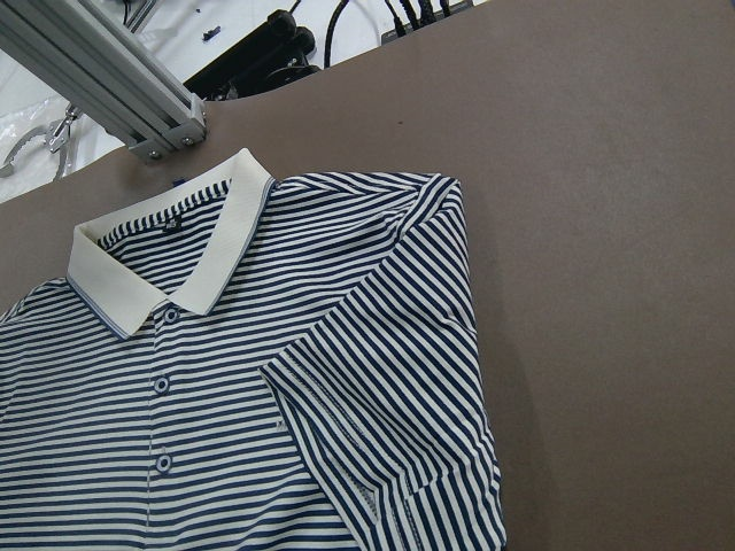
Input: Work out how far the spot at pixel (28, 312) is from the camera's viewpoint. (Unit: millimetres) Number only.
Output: 433
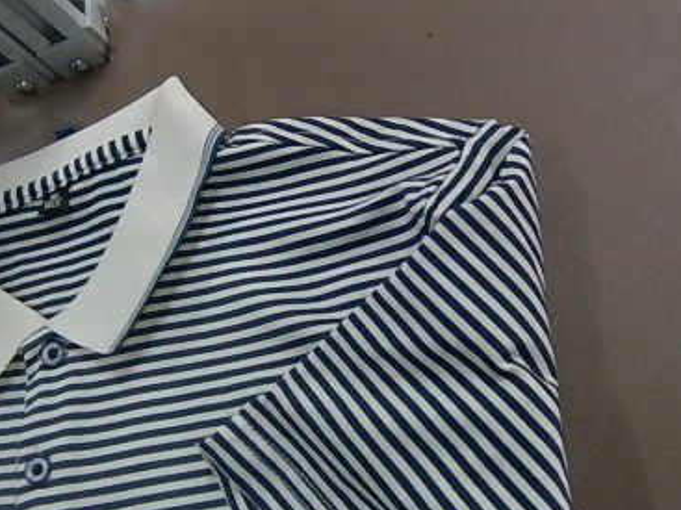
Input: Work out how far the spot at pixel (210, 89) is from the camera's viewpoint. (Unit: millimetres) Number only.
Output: 401
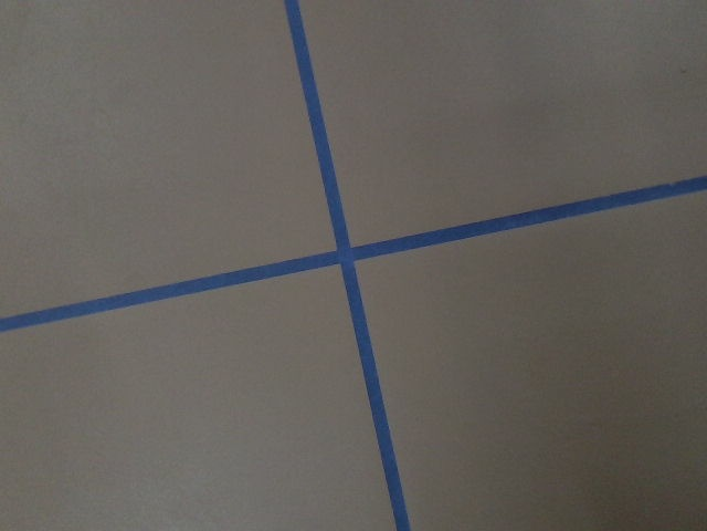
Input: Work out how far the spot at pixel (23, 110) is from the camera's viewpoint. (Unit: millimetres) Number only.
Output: 382
